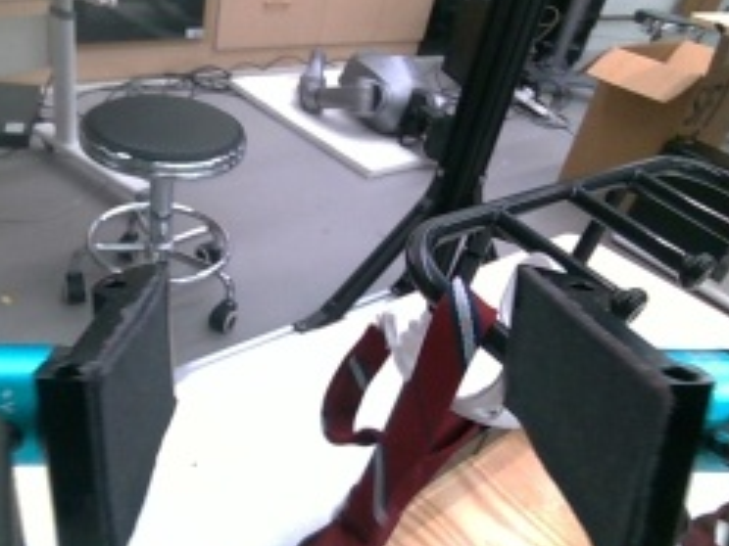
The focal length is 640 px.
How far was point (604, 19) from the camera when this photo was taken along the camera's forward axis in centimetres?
373.1

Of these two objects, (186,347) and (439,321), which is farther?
(186,347)

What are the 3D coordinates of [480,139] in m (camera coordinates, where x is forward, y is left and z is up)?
(1.371, -0.234, 0.277)

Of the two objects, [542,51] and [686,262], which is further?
[542,51]

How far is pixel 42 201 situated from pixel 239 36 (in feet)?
4.651

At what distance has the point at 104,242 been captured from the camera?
4.763 ft

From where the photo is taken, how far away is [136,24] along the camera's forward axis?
240.3 centimetres

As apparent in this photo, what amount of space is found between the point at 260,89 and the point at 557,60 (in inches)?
66.85

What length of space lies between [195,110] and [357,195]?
2.724ft

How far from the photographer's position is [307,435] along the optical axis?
36.3 cm

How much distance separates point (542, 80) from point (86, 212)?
2482 millimetres

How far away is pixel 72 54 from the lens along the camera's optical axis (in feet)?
5.326

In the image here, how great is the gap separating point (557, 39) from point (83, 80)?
7.794 ft

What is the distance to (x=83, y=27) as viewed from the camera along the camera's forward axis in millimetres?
2260

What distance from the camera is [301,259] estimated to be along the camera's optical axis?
5.481ft

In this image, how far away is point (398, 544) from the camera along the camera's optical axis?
1.009ft

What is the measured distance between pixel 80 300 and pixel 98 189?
20.41 inches

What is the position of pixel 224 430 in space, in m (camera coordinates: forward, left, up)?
(0.352, 0.079, -0.089)

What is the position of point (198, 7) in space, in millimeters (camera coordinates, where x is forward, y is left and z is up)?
(2557, 684, 1091)

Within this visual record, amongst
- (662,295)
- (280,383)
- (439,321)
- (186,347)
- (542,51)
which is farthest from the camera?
(542,51)

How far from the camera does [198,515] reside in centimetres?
30.3

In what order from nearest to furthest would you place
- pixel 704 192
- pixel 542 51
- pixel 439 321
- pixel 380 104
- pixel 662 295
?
1. pixel 439 321
2. pixel 704 192
3. pixel 662 295
4. pixel 380 104
5. pixel 542 51

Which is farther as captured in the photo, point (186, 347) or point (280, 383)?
point (186, 347)
